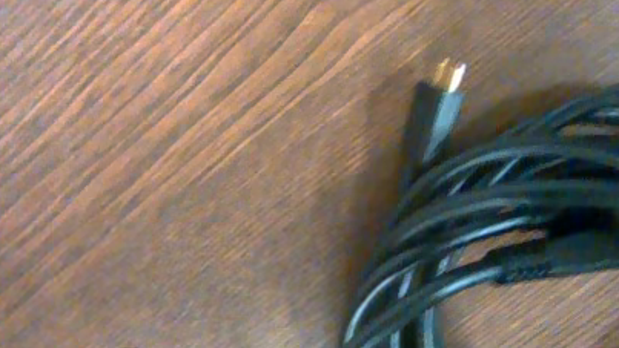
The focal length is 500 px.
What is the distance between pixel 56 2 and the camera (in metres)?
0.155

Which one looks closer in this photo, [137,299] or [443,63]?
[443,63]

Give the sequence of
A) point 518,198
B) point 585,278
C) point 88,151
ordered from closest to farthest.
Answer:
1. point 518,198
2. point 585,278
3. point 88,151

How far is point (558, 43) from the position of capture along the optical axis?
5.24 inches

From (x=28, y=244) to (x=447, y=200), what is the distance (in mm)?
130

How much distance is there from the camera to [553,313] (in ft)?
0.451

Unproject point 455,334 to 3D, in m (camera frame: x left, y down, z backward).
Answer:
(-0.043, 0.048, -0.143)

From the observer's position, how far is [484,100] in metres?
0.137

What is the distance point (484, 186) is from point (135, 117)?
102 mm

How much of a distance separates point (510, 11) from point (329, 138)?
0.061 metres

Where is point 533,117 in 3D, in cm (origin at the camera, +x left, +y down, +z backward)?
(-6.1, -1.5, -13.1)

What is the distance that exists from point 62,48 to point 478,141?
0.125 metres

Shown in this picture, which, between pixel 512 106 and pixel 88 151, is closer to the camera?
pixel 512 106

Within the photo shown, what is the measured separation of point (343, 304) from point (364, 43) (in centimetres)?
7.6

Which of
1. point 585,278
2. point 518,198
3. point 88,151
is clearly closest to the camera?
point 518,198

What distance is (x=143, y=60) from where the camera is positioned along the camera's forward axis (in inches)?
5.99

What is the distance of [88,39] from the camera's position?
0.506 ft

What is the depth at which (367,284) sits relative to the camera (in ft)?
0.425

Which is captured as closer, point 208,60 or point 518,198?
point 518,198

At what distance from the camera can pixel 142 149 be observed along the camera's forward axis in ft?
0.506

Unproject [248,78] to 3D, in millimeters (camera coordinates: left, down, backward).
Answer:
(17, -27, -147)

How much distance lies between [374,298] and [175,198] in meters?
0.067

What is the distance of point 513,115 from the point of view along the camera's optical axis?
136mm
